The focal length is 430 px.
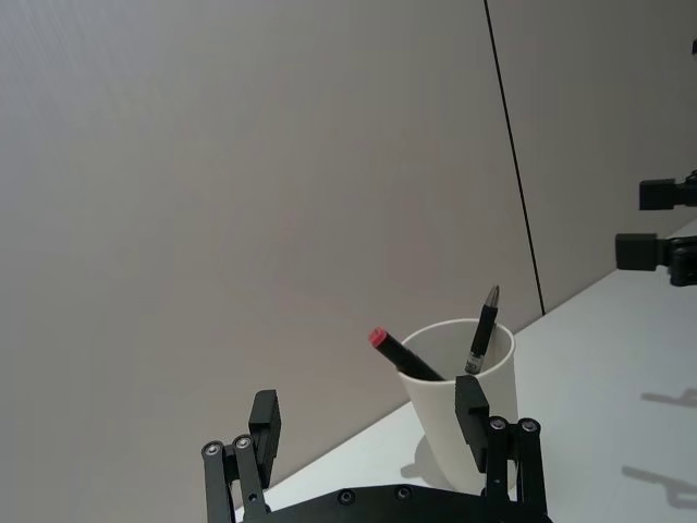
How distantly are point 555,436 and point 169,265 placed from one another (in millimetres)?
342

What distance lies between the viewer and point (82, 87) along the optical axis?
0.964 feet

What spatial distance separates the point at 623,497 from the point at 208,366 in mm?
318

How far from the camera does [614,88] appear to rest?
0.546m

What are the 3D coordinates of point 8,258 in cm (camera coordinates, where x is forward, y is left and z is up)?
(28.2, 22.7, -0.3)

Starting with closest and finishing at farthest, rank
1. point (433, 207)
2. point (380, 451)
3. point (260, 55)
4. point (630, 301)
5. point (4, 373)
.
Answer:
1. point (4, 373)
2. point (260, 55)
3. point (380, 451)
4. point (433, 207)
5. point (630, 301)

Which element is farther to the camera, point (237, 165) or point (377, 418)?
point (377, 418)

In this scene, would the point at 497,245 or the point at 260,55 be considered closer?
the point at 260,55

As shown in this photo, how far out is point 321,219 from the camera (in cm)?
38.5

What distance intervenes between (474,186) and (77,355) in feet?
1.290

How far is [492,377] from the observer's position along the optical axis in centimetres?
27.3

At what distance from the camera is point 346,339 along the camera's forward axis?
1.341 feet

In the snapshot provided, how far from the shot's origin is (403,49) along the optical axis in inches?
15.99

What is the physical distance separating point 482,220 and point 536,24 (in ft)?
0.747

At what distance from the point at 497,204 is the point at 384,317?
0.184 meters

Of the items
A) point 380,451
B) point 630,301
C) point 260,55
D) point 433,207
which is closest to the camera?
point 260,55

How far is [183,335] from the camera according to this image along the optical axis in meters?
0.338

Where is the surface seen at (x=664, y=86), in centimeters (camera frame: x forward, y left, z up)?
(59.1, -43.8, 23.4)

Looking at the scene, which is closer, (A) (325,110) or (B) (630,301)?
(A) (325,110)

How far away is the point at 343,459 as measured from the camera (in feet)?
1.295

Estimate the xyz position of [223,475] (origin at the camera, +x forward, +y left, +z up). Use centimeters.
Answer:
(14.8, 4.4, -7.7)

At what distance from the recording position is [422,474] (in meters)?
0.354

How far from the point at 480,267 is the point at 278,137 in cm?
26.3
